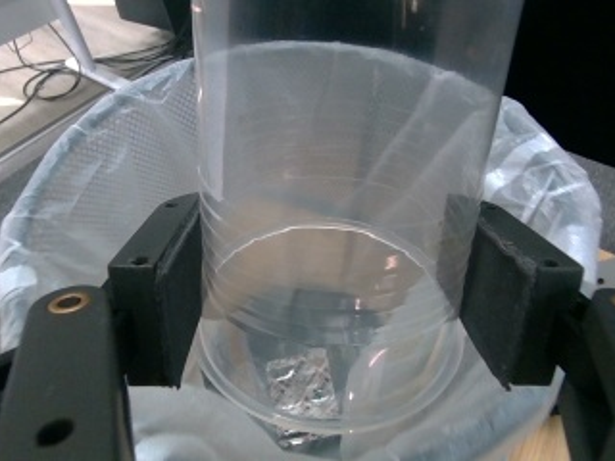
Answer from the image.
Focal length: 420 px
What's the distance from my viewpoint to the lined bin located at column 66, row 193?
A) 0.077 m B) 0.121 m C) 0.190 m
C
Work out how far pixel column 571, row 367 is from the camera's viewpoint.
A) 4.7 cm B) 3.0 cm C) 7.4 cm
C
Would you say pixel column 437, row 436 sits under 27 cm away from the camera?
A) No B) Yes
B
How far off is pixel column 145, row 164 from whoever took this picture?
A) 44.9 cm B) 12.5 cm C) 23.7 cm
C
